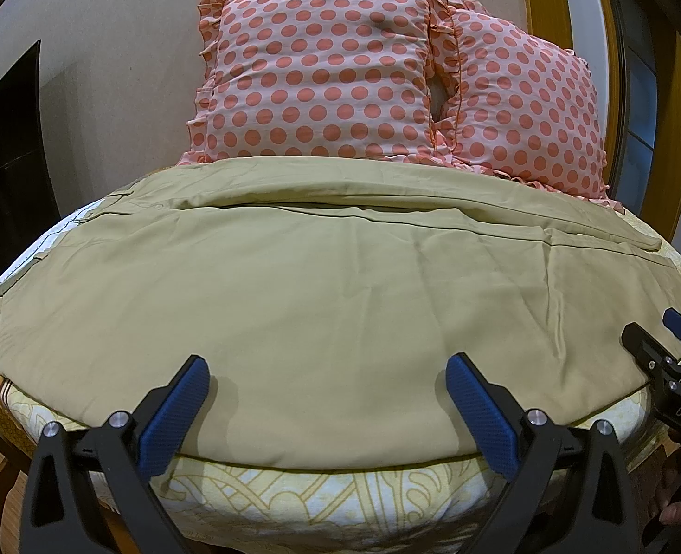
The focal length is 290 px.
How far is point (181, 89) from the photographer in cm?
48.4

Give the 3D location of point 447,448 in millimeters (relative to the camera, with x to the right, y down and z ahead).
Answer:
(39, 61, 85)

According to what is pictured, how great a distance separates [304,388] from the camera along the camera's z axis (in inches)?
4.27

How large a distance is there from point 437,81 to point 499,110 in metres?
0.168

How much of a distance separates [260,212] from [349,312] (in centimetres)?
15.3

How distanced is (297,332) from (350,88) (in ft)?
1.483

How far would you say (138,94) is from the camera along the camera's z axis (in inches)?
18.54

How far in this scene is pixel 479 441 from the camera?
0.246 ft

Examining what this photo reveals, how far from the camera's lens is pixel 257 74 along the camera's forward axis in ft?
1.309

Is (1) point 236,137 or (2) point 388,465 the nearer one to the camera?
(2) point 388,465

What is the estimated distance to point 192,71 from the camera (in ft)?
1.524

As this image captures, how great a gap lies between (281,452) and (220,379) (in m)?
0.043

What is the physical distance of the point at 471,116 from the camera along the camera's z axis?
453 millimetres

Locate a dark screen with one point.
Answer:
(0, 163)

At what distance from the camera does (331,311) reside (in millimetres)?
146

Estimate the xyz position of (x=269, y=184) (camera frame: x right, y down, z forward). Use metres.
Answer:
(-0.067, -0.089, 0.260)

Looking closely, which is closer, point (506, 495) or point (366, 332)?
point (506, 495)

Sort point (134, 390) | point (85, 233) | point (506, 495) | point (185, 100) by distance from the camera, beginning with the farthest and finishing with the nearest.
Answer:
point (185, 100) → point (85, 233) → point (134, 390) → point (506, 495)
